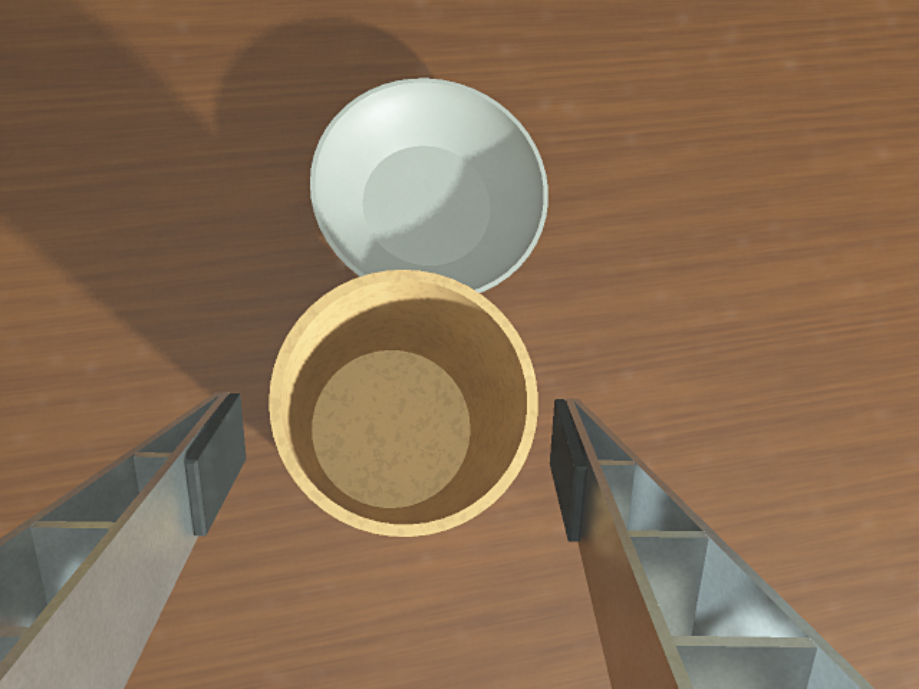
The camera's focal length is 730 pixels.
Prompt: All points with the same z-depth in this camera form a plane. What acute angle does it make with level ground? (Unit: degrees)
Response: 15 degrees

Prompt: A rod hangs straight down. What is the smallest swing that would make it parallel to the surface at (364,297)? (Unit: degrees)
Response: 1 degree

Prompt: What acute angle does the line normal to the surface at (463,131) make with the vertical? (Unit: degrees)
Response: 37 degrees

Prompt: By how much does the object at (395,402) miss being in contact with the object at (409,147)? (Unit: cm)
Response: 1.1cm

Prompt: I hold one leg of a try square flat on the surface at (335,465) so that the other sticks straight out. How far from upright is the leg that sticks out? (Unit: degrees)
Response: 0 degrees

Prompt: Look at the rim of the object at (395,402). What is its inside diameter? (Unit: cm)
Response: 6.3cm

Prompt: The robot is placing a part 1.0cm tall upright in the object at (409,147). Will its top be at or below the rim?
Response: yes

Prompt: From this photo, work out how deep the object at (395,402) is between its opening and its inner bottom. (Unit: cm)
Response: 7.1cm

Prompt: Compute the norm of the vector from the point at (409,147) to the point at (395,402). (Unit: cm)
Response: 9.9cm

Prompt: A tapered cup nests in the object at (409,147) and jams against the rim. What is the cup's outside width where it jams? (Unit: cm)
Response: 8.2cm

